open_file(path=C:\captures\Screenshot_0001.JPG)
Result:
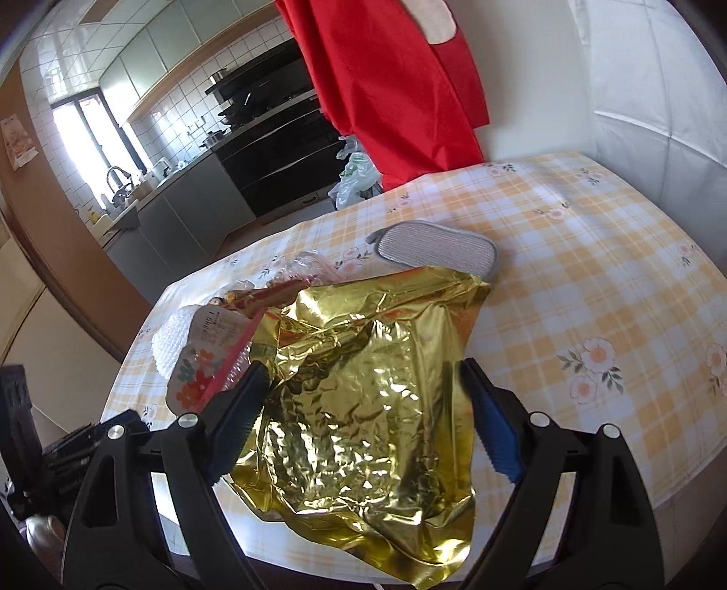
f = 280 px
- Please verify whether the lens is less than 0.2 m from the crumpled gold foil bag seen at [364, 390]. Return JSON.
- {"estimate": true}
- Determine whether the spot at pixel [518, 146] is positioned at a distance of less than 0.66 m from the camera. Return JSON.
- {"estimate": true}
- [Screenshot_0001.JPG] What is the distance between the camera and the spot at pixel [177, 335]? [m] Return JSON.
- {"estimate_m": 0.270}
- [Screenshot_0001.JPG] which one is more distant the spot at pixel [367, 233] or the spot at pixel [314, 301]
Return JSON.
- {"estimate": "spot at pixel [367, 233]"}
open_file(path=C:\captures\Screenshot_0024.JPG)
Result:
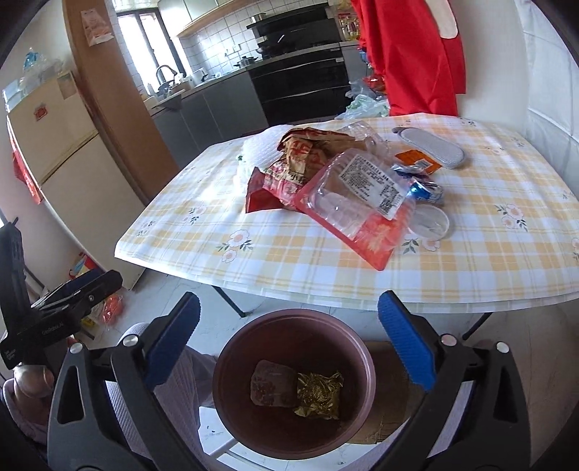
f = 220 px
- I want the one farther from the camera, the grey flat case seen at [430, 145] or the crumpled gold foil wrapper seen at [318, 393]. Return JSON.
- {"estimate": "crumpled gold foil wrapper"}
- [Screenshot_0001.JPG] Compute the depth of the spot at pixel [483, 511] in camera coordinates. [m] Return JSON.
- {"estimate_m": 0.145}
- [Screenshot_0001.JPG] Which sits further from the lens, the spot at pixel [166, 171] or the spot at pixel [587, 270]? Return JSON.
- {"estimate": "spot at pixel [166, 171]"}
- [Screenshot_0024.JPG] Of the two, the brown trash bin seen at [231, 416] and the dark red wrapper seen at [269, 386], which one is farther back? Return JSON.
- {"estimate": "dark red wrapper"}
